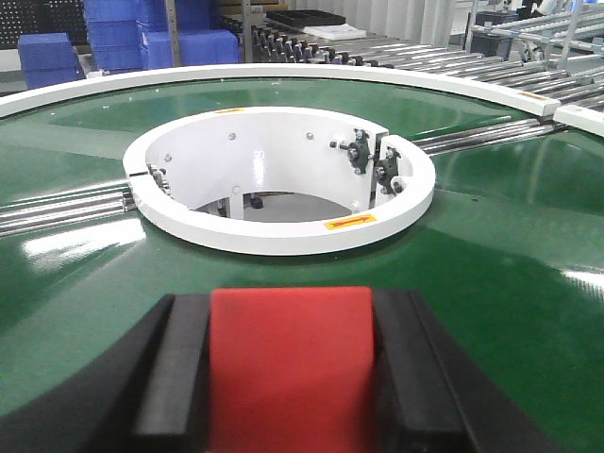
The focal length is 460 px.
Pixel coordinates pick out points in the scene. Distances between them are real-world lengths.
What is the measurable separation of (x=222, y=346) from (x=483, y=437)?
5.3cm

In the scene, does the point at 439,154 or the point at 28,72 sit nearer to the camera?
the point at 439,154

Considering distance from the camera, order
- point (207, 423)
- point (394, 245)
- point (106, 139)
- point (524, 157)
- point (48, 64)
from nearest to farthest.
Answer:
point (207, 423) < point (394, 245) < point (524, 157) < point (106, 139) < point (48, 64)

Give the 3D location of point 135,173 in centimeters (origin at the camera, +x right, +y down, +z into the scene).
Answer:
(-27.9, -6.1, 84.4)

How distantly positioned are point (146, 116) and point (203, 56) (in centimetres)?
129.0

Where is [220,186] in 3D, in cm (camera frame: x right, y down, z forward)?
(-18.5, -5.4, 123.1)

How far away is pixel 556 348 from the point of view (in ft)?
1.711

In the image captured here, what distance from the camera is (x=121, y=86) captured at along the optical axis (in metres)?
1.519

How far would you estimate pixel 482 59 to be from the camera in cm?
210.3

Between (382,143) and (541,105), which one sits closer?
(382,143)

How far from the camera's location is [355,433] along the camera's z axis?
0.339ft

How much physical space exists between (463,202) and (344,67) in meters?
0.976

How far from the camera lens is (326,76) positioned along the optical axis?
1.662 m

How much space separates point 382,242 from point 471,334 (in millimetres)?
208

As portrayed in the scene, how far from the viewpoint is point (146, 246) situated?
70.3 cm

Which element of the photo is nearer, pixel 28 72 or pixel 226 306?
pixel 226 306

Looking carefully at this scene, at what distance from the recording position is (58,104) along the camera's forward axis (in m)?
1.379

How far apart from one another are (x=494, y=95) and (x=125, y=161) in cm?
105.4

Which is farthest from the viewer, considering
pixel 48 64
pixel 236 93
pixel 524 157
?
pixel 48 64

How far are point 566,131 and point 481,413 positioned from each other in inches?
50.96

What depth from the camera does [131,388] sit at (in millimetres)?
82

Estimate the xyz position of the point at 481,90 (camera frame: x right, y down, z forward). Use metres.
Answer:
(0.572, -0.348, 1.400)

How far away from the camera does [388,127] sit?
47.06 inches
